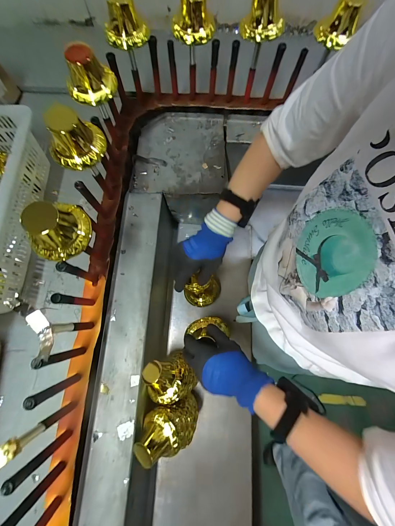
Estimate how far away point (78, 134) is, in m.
0.337
